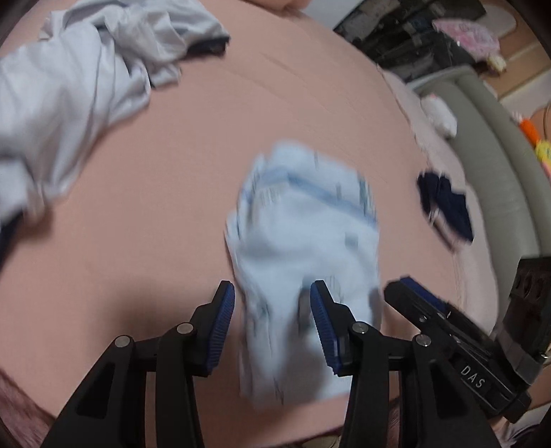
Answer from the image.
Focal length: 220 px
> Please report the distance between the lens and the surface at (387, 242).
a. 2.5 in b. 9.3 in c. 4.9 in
b
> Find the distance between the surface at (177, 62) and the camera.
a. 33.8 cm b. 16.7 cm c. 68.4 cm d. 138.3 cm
b
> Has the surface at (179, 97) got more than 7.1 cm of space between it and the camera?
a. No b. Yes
b
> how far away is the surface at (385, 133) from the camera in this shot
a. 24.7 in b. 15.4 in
b
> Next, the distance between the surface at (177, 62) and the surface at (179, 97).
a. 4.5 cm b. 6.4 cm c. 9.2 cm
b
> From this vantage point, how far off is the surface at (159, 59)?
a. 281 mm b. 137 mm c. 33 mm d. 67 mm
b
